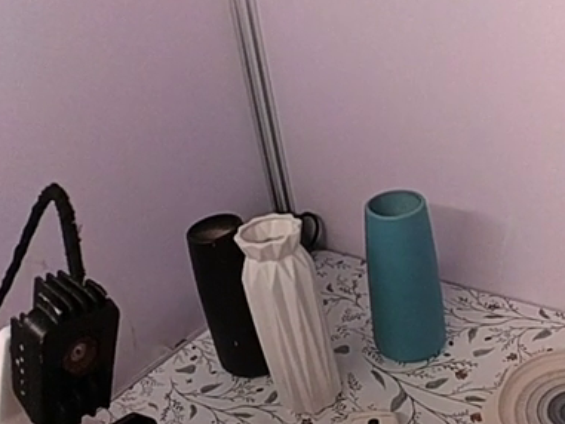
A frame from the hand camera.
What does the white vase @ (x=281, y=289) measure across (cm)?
approximately 7.5cm
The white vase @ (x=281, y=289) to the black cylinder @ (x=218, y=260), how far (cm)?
approximately 11.1cm
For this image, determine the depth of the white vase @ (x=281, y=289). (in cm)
approximately 50.8cm
